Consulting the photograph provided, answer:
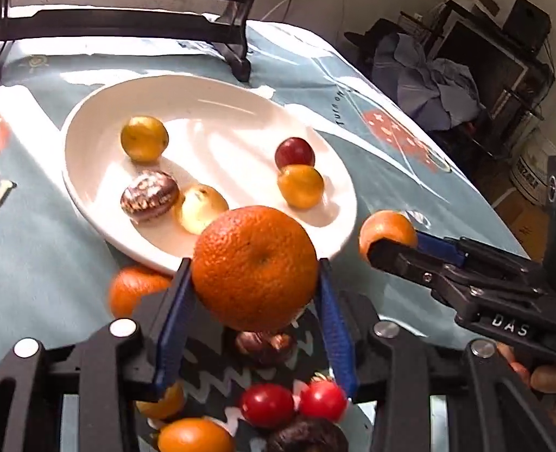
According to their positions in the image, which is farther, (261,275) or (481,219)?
(481,219)

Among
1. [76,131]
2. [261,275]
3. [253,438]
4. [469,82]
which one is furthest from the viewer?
[469,82]

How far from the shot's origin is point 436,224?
1.187 ft

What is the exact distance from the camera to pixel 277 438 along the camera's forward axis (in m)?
0.16

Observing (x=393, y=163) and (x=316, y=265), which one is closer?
(x=316, y=265)

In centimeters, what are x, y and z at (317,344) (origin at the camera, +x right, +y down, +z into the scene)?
(2.9, 8.5, 22.8)

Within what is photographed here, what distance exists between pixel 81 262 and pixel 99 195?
5.2 centimetres

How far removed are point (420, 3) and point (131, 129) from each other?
5.329ft

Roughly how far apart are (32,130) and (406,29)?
155.0 centimetres

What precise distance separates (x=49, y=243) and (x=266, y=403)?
173 millimetres

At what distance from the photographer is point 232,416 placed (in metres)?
0.18

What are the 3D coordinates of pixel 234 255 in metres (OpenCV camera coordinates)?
(-0.014, 0.010, 0.111)

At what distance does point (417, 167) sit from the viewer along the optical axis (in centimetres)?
43.6

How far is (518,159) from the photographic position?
1132 mm

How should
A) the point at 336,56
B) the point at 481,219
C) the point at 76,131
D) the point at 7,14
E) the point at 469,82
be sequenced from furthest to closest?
the point at 469,82 > the point at 336,56 > the point at 481,219 > the point at 7,14 > the point at 76,131

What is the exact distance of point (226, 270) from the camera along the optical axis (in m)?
0.11

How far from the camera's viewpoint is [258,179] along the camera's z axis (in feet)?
1.00

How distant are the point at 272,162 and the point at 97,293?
21.2 centimetres

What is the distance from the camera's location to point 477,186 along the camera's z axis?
117.4 cm

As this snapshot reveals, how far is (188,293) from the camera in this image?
10.7 cm

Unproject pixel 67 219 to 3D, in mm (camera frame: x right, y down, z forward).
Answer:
(-151, -1, 207)

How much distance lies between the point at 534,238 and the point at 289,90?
1211mm

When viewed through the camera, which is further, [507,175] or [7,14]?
[507,175]
